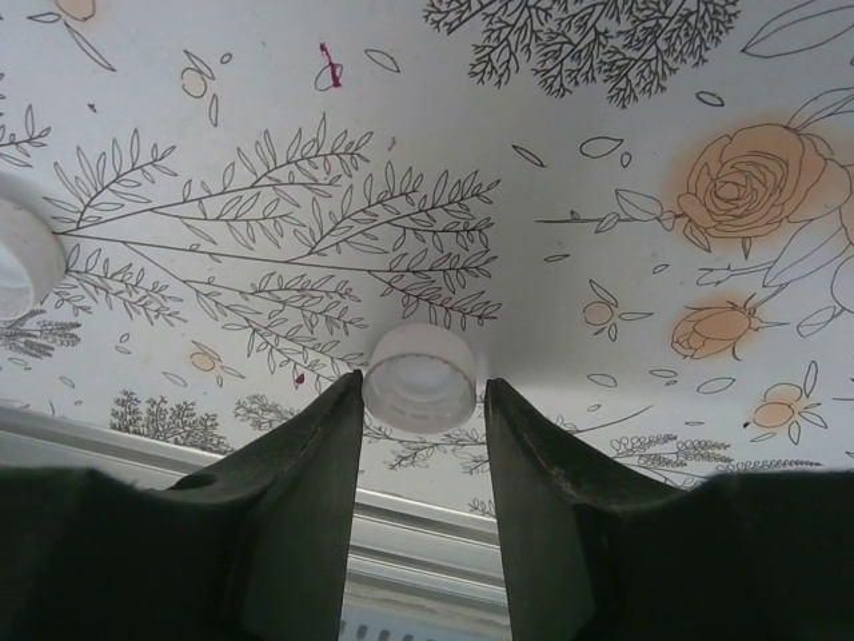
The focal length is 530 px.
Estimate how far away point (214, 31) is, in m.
0.107
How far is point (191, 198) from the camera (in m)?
0.130
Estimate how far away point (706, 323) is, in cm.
13.5
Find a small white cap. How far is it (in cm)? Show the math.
Position in the image: (419, 379)
Edges: (364, 379), (475, 379)
Size in the image = 475 - 364 = 111 px
True size ≈ 3.1 cm
Depth = focal length · true size / size in the image = 530 · 3.1 / 111 = 14.8 cm
